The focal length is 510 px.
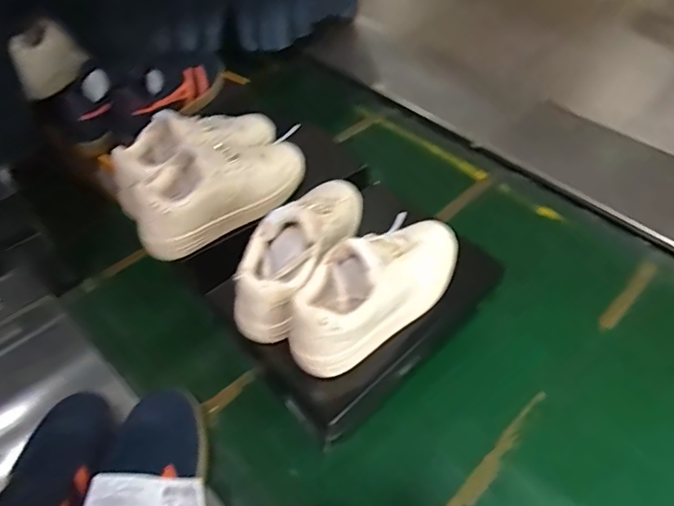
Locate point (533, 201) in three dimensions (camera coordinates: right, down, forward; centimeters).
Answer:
(34.9, -9.2, 90.0)

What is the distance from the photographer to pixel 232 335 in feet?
2.625

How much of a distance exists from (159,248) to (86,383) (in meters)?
0.195

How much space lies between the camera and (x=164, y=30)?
95.3 centimetres

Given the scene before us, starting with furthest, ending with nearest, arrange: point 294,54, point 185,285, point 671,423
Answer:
1. point 294,54
2. point 671,423
3. point 185,285

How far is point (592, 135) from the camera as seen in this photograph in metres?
0.948

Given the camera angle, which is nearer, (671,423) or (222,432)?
(222,432)

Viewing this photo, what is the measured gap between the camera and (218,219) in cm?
66.7

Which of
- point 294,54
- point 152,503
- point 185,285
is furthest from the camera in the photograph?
point 294,54

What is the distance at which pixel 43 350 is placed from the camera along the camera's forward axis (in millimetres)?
678

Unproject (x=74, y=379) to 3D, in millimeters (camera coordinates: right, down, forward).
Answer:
(-334, 161, 645)

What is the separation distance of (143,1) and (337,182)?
1.597 ft

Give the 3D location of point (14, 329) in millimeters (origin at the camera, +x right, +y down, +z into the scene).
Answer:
(-449, 106, 705)

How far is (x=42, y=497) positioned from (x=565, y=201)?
2.835 ft

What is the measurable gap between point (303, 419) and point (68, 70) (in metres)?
0.718

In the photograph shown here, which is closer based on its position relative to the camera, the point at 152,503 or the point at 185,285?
the point at 152,503

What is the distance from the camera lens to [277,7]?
1.060 metres

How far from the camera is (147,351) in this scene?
2.527ft

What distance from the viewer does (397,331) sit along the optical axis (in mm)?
601

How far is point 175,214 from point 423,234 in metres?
0.307

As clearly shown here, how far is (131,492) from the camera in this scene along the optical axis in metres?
0.485

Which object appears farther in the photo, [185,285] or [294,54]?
[294,54]

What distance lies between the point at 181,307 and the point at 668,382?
2.884 feet
